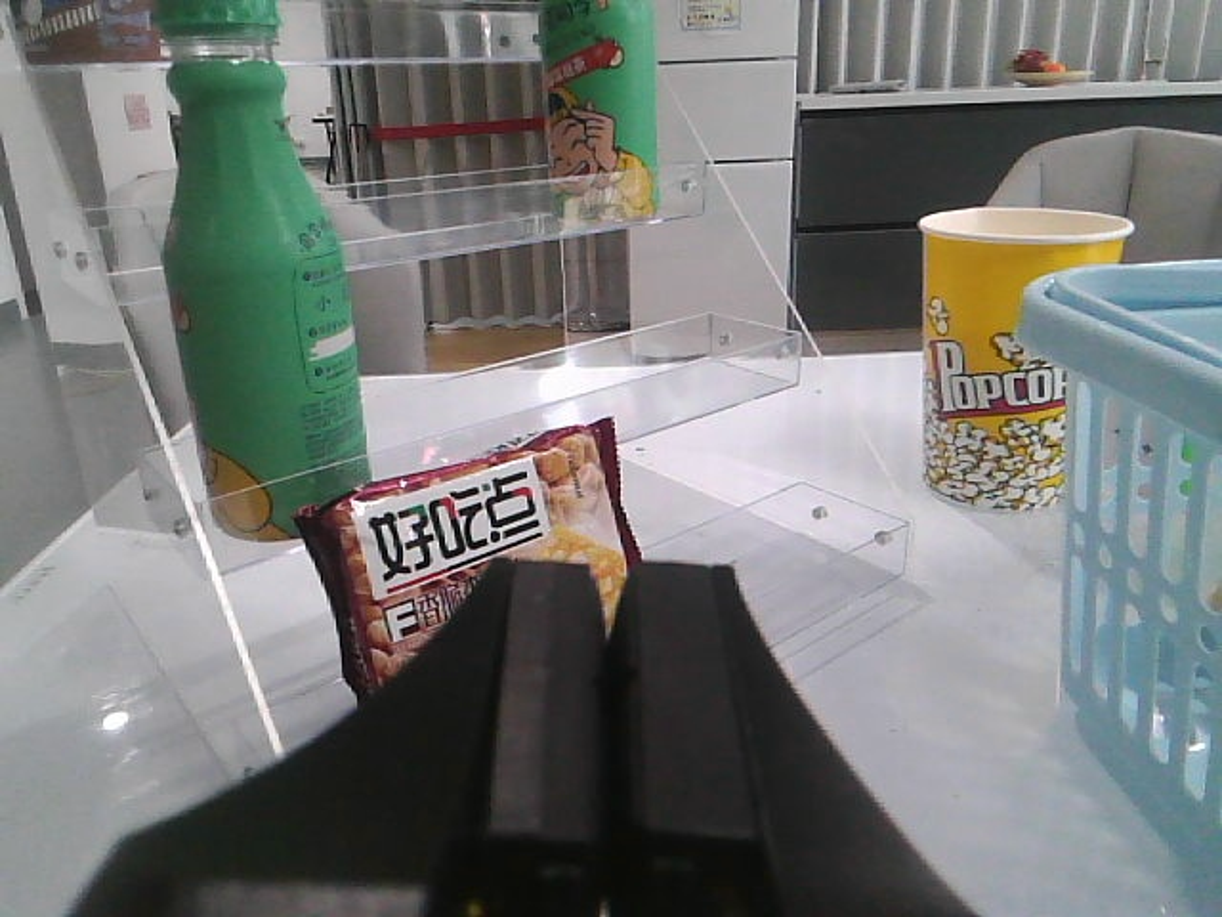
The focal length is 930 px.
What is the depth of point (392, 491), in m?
0.353
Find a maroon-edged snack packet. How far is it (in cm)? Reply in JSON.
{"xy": [401, 549], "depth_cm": 34.9}
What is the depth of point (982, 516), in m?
0.587
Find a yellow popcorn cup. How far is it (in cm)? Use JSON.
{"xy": [995, 400], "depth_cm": 56.5}
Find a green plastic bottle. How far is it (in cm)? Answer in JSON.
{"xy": [260, 300], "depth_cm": 34.3}
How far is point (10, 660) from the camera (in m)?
0.478
